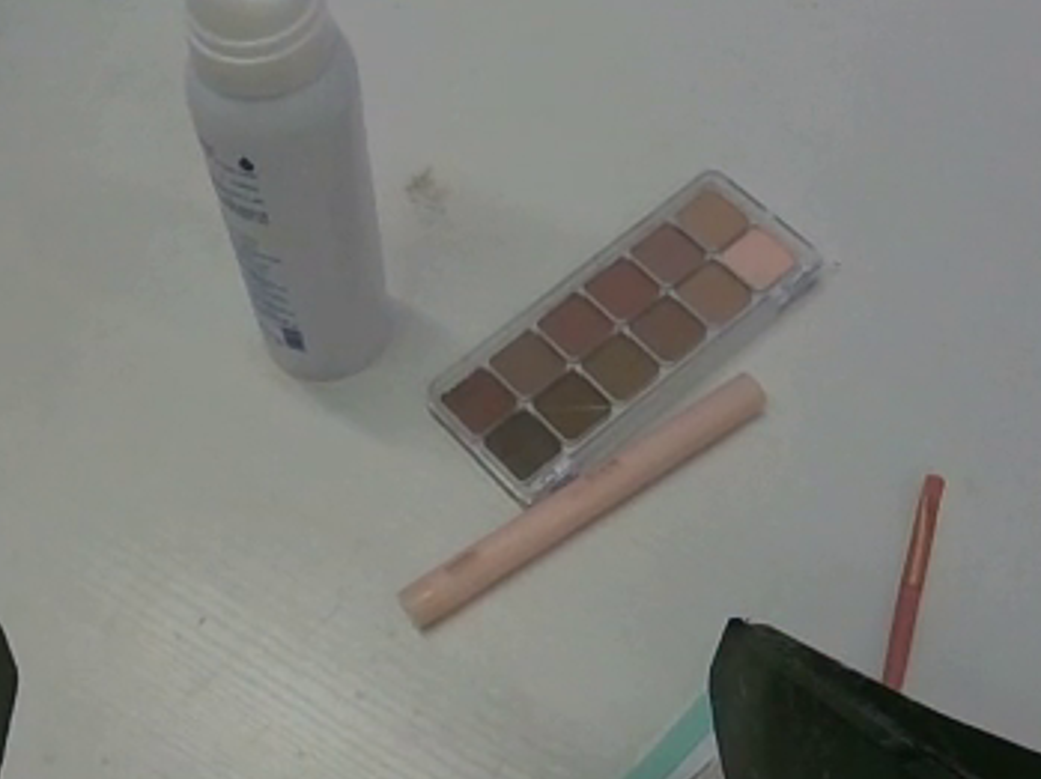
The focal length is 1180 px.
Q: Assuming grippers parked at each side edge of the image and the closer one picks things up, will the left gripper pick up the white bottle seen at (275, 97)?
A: yes
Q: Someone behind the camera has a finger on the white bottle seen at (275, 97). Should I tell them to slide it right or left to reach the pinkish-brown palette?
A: right
